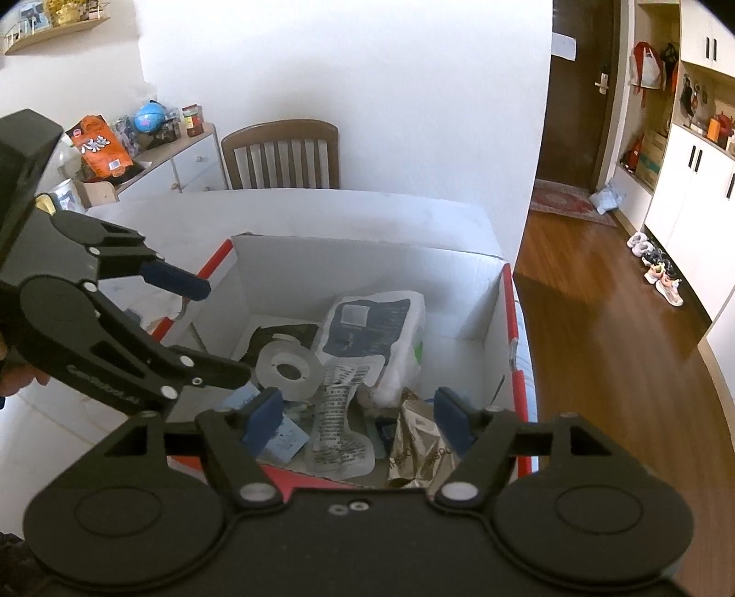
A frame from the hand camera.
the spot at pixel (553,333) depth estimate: 122.9 cm.
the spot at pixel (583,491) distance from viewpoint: 5.0 cm.
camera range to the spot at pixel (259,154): 108.3 cm.
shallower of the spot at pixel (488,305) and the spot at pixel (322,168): The spot at pixel (488,305).
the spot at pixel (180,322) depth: 24.8 cm.
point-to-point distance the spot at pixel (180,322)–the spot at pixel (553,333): 134.8 cm.
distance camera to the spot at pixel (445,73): 84.2 cm.
